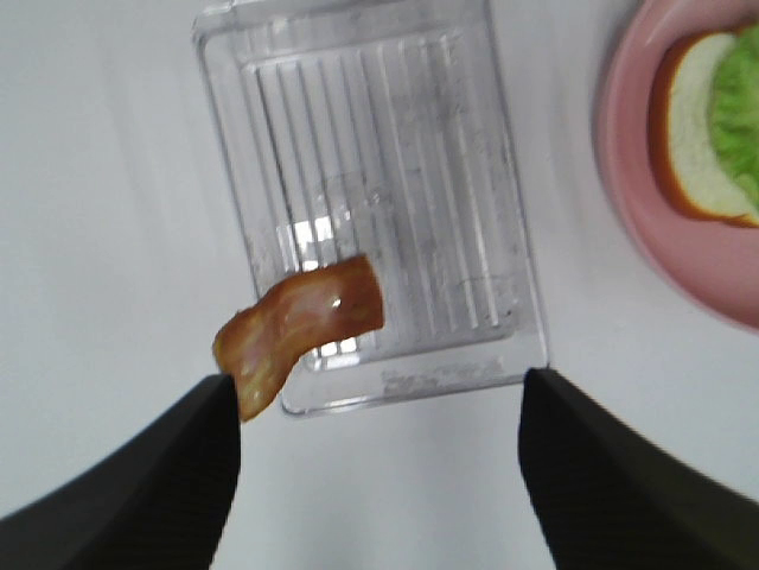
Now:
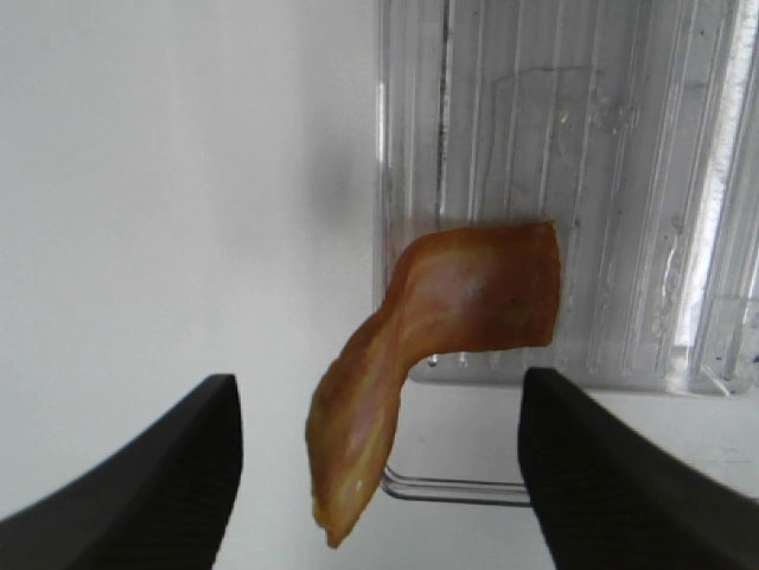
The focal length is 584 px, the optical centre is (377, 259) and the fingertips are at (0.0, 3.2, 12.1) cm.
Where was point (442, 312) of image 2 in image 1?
[315, 321]
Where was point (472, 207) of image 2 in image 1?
[319, 258]
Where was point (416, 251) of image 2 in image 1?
[285, 284]
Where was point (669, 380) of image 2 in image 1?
[463, 337]
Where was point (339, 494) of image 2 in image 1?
[242, 393]
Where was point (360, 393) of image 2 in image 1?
[246, 343]
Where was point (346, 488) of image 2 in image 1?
[247, 392]
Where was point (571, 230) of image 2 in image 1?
[377, 258]
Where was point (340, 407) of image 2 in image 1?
[233, 347]
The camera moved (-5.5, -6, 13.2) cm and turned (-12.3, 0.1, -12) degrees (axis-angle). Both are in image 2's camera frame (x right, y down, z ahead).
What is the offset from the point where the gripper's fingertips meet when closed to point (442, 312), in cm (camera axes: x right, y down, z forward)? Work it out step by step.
In image 1: (315, 321)
Lens distortion: small
Without the rotation = (315, 321) rotated by (12.3, -0.1, 12) degrees = (315, 182)
Parallax in y = 182 - 312 = -130 px
Pixels from centre = 182 - 259 = -77 px
Depth = (focal length × move down - pixels from centre × move ahead) / parallax = (584 × (-6) - (-77) × 13.2) / (-130) = (-3504 - (-1016.4)) / (-130) = -2487.6 / (-130) = 19.1 cm
Right of the camera = (x - centre x) × depth / focal length = (442 - 377) × 19.1 / 584 = 2.1 cm
Down from the camera = (y - centre y) × depth / focal length = (312 - 259) × 19.1 / 584 = 1.7 cm
From the fingertips = (right, down, depth) - fingertips = (2.1, 1.7, 19.1) - (0.0, 3.2, 12.1) = (2.1, -1.5, 7.0) cm
Between the fingers? no
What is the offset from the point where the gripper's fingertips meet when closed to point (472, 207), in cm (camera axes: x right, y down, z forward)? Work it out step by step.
In image 1: (319, 258)
Lens distortion: small
Without the rotation = (319, 258) rotated by (12.3, -0.1, 12) degrees = (331, 119)
Parallax in x = 331 - 472 = -141 px
Pixels from centre = 331 - 377 = -46 px
Depth = (focal length × move right - pixels from centre × move ahead) / parallax = (584 × (-5.5) - (-46) × 13.2) / (-141) = (-3212 - (-607.2)) / (-141) = -2604.8 / (-141) = 18.5 cm
Right of the camera = (x - centre x) × depth / focal length = (472 - 377) × 18.5 / 584 = 3.0 cm
Down from the camera = (y - centre y) × depth / focal length = (207 - 259) × 18.5 / 584 = -1.6 cm
From the fingertips = (right, down, depth) - fingertips = (3.0, -1.6, 18.5) - (0.0, 3.2, 12.1) = (3.0, -4.8, 6.4) cm
Between the fingers? no
